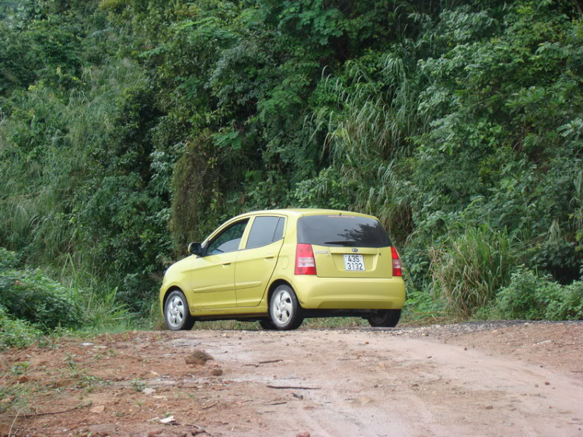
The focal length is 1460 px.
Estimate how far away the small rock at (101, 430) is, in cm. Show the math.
Edges: (87, 431), (115, 429)
Actual size ≈ 16.2 cm
Size in pixels = √((115 − 87)² + (431 − 429)²) = 28 px
Distance from the camera = focal length × actual size / size in pixels = 1460 × 16.2 / 28 = 844.7 cm
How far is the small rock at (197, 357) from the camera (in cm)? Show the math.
Edges: (184, 357), (213, 357)
Actual size ≈ 25.2 cm
Size in pixels = 213 − 184 = 29 px
Distance from the camera = focal length × actual size / size in pixels = 1460 × 25.2 / 29 = 1268.7 cm
